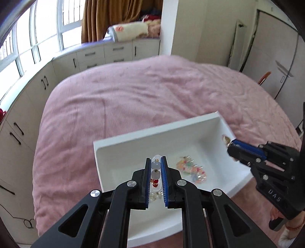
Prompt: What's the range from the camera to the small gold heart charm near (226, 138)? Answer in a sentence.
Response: The z-distance from the camera to the small gold heart charm near (226, 138) is 10.0 in.

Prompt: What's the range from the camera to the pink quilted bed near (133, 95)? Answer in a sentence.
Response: The z-distance from the camera to the pink quilted bed near (133, 95) is 16.3 in.

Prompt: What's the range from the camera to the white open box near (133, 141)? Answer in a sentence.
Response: The z-distance from the camera to the white open box near (133, 141) is 8.1 in.

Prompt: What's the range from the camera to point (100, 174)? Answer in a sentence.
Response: The z-distance from the camera to point (100, 174) is 6.3 in.

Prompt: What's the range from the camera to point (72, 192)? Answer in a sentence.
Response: The z-distance from the camera to point (72, 192) is 7.9 in.

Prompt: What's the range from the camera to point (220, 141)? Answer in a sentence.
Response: The z-distance from the camera to point (220, 141) is 10.9 in.

